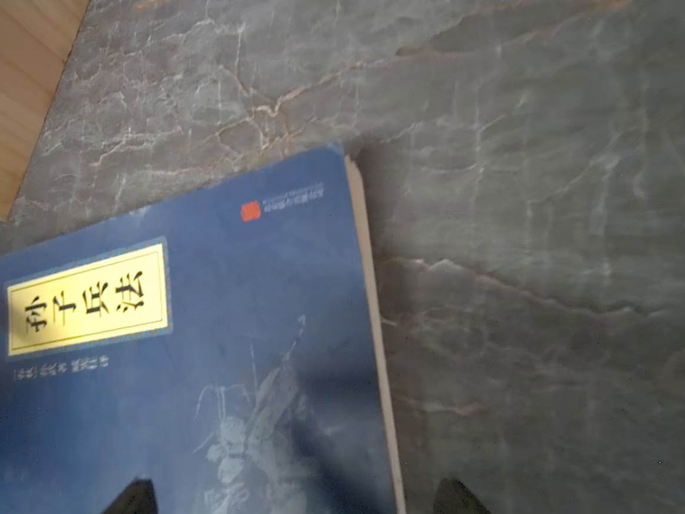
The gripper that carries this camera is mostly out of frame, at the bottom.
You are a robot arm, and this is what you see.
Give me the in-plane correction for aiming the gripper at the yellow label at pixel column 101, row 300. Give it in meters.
left by 0.08 m, up by 0.01 m
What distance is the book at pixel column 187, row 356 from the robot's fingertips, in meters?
approximately 0.06 m
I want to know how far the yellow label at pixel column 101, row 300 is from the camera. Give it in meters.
approximately 0.16 m
